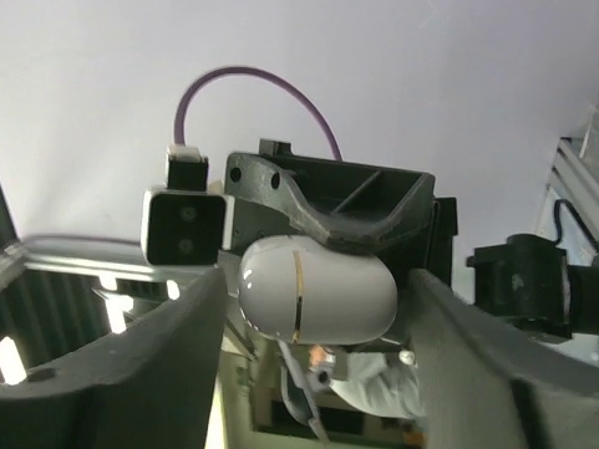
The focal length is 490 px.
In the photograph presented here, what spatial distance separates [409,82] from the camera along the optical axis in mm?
671

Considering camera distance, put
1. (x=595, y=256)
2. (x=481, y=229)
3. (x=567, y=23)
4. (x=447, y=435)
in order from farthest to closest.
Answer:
(x=481, y=229) > (x=567, y=23) > (x=595, y=256) > (x=447, y=435)

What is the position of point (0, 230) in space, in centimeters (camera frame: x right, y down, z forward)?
(-146.8, 2.9, 245.8)

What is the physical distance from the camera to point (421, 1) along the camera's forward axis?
2.019 feet

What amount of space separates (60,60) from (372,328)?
0.779 metres

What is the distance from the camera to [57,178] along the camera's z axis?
866 mm

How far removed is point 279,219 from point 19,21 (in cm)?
70.3

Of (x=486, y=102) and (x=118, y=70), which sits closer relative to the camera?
(x=486, y=102)

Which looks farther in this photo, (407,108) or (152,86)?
(152,86)

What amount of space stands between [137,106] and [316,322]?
0.718 metres

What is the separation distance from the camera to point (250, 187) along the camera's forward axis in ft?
0.751

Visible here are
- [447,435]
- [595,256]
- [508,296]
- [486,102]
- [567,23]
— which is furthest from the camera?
[486,102]

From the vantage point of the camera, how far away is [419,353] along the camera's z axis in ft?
0.426

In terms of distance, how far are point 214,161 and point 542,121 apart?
500mm

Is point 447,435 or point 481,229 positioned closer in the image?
point 447,435

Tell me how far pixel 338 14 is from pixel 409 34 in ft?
0.325

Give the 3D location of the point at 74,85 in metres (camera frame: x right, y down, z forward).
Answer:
(-0.350, -0.218, 0.766)

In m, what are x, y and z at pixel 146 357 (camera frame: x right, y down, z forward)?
(-0.026, 0.022, 0.083)

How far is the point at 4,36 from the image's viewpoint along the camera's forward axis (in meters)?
0.746

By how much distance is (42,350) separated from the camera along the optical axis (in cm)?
295.4

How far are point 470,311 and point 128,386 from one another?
0.226 ft

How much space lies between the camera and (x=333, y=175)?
0.723 ft

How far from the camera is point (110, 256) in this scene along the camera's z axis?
92.4 cm
